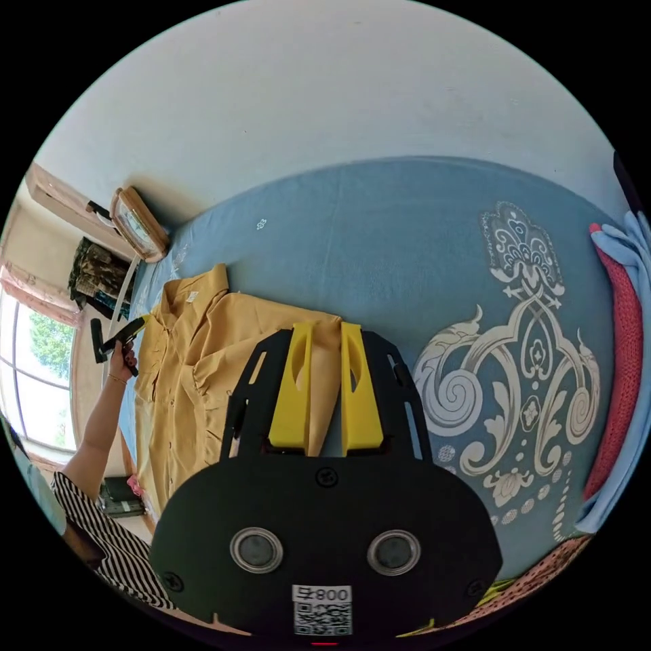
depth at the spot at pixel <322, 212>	30.3 cm.
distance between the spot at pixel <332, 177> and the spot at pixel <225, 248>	30.4 cm.
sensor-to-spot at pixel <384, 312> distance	22.7 cm.
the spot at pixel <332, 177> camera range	31.8 cm.
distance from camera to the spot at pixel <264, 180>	41.5 cm.
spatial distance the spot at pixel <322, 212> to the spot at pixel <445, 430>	37.7 cm.
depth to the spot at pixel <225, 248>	40.9 cm.
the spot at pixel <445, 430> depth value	16.8 cm.
